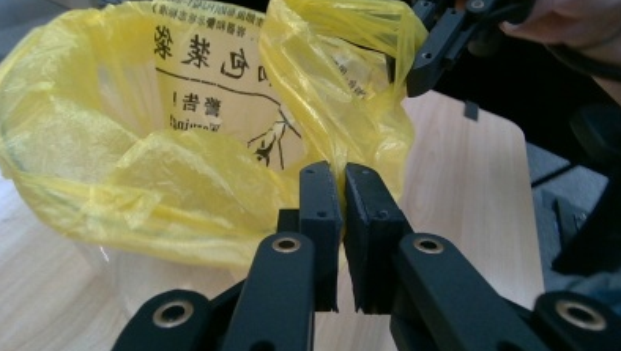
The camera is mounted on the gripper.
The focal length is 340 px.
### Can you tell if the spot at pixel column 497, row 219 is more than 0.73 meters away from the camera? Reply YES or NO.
NO

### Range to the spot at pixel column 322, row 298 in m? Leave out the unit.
0.080

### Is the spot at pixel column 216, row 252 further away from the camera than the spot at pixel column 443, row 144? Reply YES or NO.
NO

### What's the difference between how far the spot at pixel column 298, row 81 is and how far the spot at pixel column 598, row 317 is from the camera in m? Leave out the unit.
0.085

